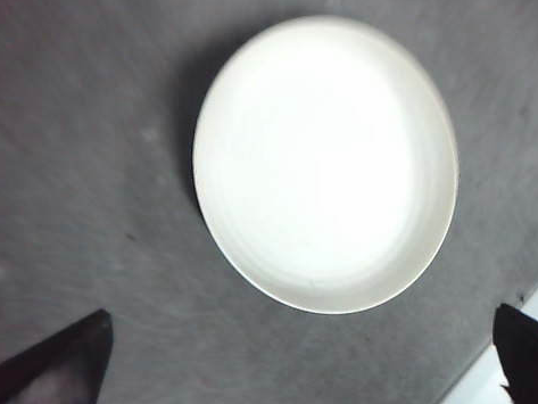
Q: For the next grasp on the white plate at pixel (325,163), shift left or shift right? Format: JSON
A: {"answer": "right"}
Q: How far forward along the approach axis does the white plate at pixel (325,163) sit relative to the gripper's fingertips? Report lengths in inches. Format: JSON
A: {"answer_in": 10.5}
